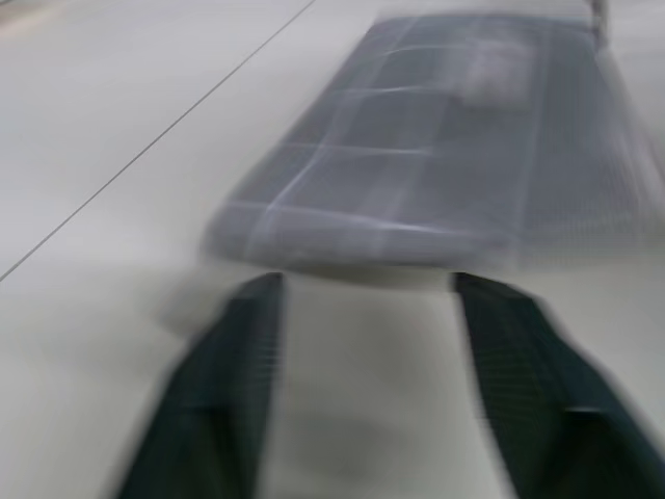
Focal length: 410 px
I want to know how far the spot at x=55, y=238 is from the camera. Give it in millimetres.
About 180 mm.
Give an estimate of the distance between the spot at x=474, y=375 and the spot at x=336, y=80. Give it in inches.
About 7.0 in.
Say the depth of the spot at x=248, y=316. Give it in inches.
About 3.0 in.
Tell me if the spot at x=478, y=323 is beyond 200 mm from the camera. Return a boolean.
False
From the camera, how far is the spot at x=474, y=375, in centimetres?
About 8.6 cm.
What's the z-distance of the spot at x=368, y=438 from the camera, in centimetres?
About 8.9 cm.
